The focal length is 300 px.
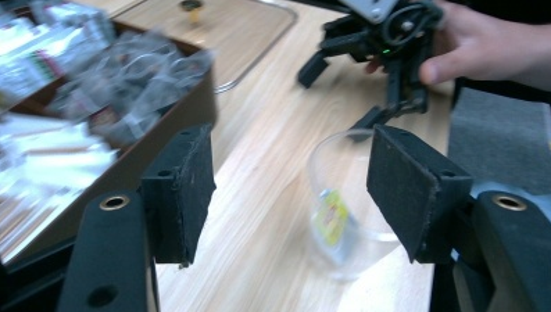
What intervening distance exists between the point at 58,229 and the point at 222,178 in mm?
126

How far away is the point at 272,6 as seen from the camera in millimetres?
491

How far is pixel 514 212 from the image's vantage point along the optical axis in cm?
6.7

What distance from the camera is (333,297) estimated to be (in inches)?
8.17

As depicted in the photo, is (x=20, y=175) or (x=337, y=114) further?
(x=337, y=114)

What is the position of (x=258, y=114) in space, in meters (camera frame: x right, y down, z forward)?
(-0.018, -0.045, 0.323)

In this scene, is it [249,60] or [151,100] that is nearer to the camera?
[151,100]

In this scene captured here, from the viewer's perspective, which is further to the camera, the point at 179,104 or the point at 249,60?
the point at 249,60

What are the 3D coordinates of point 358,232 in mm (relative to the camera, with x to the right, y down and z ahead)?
(41, 38, 149)

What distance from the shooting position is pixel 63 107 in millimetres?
254

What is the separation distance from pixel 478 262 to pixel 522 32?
29.2 cm

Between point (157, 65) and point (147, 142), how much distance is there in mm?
88

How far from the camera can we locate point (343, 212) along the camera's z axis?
154mm

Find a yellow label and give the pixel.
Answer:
(331, 217)

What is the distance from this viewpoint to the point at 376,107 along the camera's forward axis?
0.931 ft

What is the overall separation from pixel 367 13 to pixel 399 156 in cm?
20.1

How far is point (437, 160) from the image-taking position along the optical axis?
83 millimetres

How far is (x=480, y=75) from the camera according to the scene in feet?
0.886
